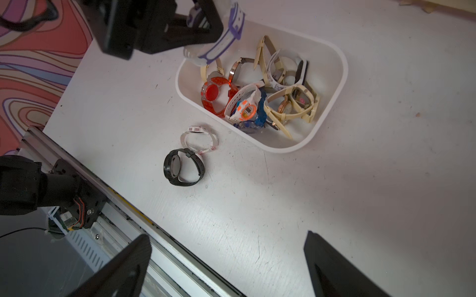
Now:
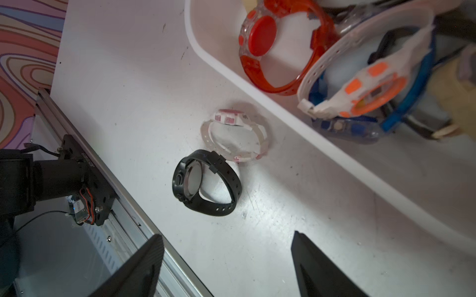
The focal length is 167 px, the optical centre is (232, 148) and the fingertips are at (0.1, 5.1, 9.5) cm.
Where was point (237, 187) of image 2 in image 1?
[202, 166]
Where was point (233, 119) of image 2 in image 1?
[198, 129]
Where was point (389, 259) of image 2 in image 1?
[274, 187]
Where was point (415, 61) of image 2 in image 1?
[256, 100]
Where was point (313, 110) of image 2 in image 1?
[230, 118]
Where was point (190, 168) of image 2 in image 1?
[173, 158]
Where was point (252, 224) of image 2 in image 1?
[211, 190]
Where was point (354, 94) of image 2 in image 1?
[239, 110]
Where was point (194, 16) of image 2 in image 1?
[180, 81]
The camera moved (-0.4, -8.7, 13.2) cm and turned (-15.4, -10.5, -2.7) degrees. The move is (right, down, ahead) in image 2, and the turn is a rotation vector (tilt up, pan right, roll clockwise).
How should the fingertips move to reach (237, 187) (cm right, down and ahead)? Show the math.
In image 1: (202, 166)
Lens distortion: small
Without the rotation = (202, 166) rotated by (15.4, 10.5, 2.7) degrees = (233, 120)
Disparity in y = 120 - 187 = -67 px
Pixels from centre = 120 - 148 = -28 px
Depth = (focal length * move down - pixels from centre * move ahead) / disparity = (167 * (-8.7) - (-28) * 13.2) / (-67) = (-1452.9 - (-369.6)) / (-67) = -1083.3 / (-67) = 16.2 cm
Right of the camera ~ 0.6 cm
Down from the camera ~ 3.6 cm
Offset = (right, down, depth) - fingertips = (0.6, 3.6, 16.2) - (0.1, 5.1, 9.5) = (0.5, -1.5, 6.7) cm
Between the fingers? no
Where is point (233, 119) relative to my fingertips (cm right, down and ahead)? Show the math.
In image 1: (198, 129)
Lens distortion: small
Without the rotation = (198, 129) rotated by (15.4, 10.5, 2.7) degrees = (230, 81)
Disparity in y = 81 - 119 = -38 px
Pixels from centre = 81 - 148 = -67 px
Depth = (focal length * move down - pixels from centre * move ahead) / disparity = (167 * (-8.7) - (-67) * 13.2) / (-38) = (-1452.9 - (-884.4)) / (-38) = -568.5 / (-38) = 15.0 cm
Right of the camera ~ 0.1 cm
Down from the camera ~ -2.4 cm
Offset = (right, down, depth) - fingertips = (0.1, -2.4, 15.0) - (0.1, 5.1, 9.5) = (0.0, -7.5, 5.5) cm
Between the fingers? no
